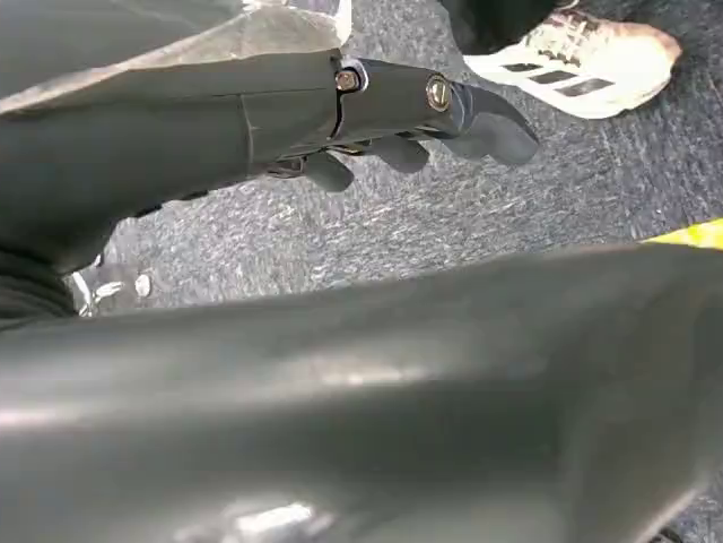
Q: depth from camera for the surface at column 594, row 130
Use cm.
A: 58 centimetres
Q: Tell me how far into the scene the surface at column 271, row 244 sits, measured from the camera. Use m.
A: 0.87 metres
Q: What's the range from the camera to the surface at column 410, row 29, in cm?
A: 72 centimetres
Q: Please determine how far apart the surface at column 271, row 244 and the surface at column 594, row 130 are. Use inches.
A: 22 inches
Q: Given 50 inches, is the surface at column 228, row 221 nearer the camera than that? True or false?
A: true
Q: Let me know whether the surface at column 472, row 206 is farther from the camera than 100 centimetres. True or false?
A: false
